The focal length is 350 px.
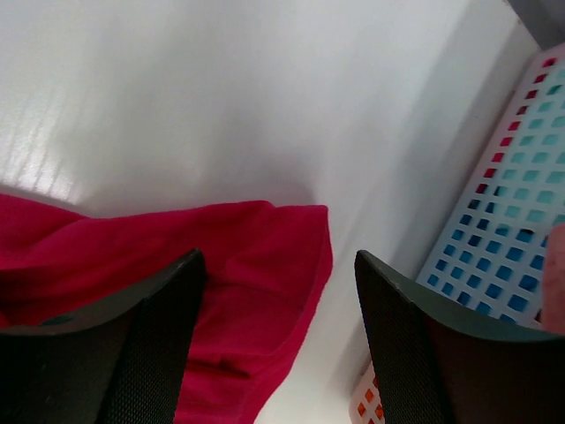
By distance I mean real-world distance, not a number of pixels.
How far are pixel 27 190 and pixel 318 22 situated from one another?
5.64 inches

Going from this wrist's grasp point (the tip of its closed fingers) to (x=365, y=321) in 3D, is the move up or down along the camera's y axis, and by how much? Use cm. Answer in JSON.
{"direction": "down", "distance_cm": 2.3}

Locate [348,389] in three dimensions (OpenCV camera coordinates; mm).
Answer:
(45, 124, 240)

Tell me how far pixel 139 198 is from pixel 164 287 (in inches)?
2.54

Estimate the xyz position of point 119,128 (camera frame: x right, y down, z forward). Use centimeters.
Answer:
(-6.7, -3.4, 13.9)

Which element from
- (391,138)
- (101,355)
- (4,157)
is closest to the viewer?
(101,355)

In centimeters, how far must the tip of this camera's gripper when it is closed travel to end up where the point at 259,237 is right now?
1.8

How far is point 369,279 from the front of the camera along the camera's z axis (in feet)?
0.402

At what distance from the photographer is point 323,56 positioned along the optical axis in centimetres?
16.7

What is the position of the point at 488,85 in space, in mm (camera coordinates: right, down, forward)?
(129, -80, 216)

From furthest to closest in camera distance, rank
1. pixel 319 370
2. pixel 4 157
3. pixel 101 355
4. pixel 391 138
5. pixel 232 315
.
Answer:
pixel 319 370
pixel 391 138
pixel 232 315
pixel 4 157
pixel 101 355

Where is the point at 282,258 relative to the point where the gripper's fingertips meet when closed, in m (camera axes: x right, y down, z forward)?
(0.002, 0.004, 0.013)

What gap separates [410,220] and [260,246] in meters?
0.108

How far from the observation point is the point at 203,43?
0.143 m

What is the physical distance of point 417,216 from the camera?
0.221 m

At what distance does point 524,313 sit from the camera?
151 millimetres

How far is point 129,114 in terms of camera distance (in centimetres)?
13.9

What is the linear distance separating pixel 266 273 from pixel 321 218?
0.037m

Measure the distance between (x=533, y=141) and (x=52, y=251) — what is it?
238 millimetres

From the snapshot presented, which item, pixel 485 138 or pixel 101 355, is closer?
pixel 101 355

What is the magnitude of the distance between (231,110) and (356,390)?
0.192m

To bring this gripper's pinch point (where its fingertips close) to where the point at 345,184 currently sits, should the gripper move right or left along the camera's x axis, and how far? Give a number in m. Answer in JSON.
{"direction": "right", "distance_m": 0.037}

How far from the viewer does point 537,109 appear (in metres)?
0.195

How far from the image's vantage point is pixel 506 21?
0.683 ft

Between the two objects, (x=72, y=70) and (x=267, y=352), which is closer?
(x=72, y=70)

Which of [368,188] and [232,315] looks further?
[368,188]

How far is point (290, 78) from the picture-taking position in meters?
0.163
